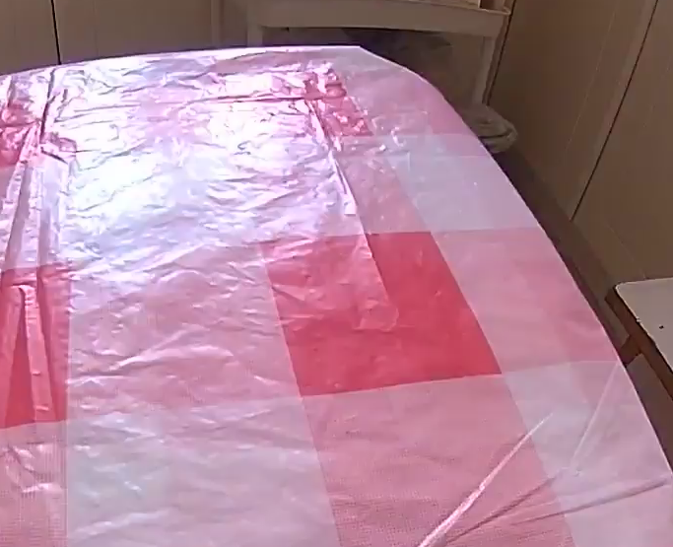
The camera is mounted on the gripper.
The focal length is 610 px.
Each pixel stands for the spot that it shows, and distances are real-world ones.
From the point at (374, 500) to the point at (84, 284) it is 0.098 m.
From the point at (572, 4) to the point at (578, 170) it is 0.259 m.
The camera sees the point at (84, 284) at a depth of 0.160 m.
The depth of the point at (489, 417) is 0.146 m.
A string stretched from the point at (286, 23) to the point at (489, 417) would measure 0.653 m.
